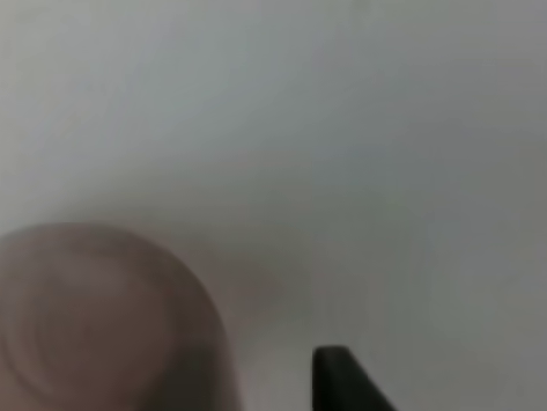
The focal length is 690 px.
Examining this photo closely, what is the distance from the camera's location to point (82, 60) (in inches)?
5.67

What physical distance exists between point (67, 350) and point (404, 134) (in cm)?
8.3

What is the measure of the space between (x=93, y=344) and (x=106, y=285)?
0.013 m

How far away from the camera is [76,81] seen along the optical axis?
0.145 metres

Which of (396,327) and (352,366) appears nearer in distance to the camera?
(352,366)

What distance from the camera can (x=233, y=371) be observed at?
0.159 metres

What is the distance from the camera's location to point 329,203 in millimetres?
149

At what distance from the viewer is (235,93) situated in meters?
0.144

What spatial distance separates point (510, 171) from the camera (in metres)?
0.145

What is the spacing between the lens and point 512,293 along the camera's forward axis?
15.2 cm

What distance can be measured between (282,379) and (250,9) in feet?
0.266

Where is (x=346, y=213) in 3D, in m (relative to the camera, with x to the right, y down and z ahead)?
(0.015, 0.002, 0.149)

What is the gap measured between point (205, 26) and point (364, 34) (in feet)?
0.105

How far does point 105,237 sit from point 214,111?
0.122 feet

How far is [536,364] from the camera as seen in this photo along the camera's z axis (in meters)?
0.155

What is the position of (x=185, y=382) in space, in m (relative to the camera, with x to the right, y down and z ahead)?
(-0.013, 0.026, 0.102)

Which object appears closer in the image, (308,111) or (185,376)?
(185,376)

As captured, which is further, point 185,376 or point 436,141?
point 436,141

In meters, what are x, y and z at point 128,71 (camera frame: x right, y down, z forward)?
(-0.030, -0.028, 0.144)

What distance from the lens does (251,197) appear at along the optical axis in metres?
0.149

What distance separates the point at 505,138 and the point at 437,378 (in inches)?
2.14
